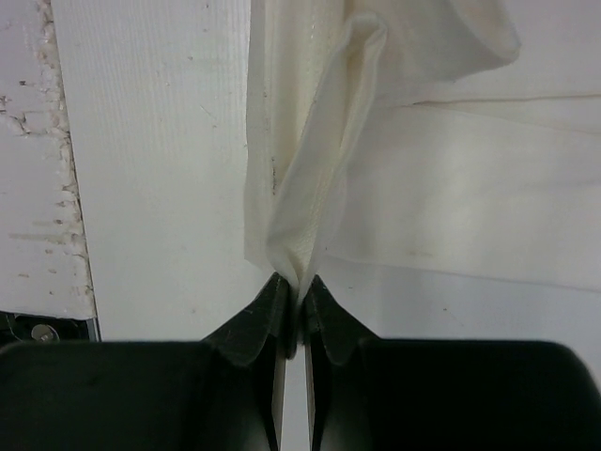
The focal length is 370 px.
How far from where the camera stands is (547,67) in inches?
8.45

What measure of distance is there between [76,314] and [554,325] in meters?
0.38

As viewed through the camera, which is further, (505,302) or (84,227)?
(84,227)

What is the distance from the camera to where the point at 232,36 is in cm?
24.5

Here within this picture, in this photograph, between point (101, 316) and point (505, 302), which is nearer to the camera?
point (505, 302)

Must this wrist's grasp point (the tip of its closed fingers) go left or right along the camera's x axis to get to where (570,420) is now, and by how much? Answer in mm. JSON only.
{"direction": "right", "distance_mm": 22}

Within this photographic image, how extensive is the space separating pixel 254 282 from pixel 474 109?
19.3 centimetres

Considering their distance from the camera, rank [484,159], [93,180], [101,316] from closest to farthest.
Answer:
[484,159], [93,180], [101,316]

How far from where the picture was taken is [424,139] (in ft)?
0.78

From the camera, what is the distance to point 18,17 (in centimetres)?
27.0

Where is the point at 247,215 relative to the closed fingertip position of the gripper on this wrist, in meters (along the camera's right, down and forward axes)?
(-0.036, -0.027, 0.119)

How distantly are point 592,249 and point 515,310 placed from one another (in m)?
0.06

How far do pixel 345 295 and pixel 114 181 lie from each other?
199mm

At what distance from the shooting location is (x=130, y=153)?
28.0cm

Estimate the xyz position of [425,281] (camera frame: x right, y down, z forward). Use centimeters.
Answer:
(9.0, 4.0, 26.0)

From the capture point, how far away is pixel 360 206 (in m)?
0.26

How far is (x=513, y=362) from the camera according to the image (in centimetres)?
3.2

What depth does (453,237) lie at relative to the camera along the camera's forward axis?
24.9 centimetres

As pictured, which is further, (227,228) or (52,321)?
(52,321)

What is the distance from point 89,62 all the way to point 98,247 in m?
0.14

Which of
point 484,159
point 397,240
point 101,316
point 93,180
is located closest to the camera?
point 484,159

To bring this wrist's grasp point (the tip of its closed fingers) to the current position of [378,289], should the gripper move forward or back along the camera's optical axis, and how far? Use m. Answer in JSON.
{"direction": "forward", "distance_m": 0.119}

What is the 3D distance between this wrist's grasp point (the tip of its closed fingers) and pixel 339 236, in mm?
120

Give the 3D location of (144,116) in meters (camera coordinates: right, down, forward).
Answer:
(-0.113, -0.079, 0.271)

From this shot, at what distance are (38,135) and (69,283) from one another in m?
0.12

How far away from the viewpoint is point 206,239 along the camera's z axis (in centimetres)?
28.4

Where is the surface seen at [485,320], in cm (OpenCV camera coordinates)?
(13.3, 6.8, 25.8)
